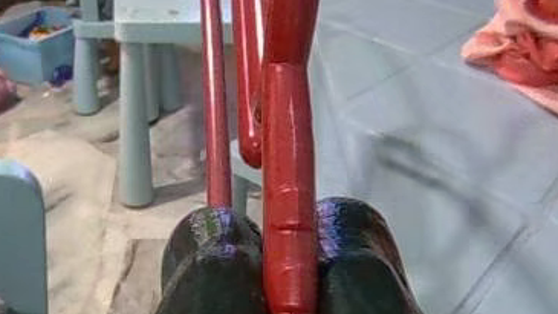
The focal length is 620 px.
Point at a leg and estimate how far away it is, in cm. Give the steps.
Pixel: (135, 132)
Endpoints: (126, 43), (137, 205)
Size in the image = sqrt((137 - 126)^2 + (205 - 43)^2) = 162 px
Physical size: about 36.8 cm
Depth = focal length * physical size / size in the image = 620 * 36.8 / 162 = 140.8 cm
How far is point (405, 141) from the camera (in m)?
0.289
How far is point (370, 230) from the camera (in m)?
0.087
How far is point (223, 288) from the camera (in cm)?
6.9
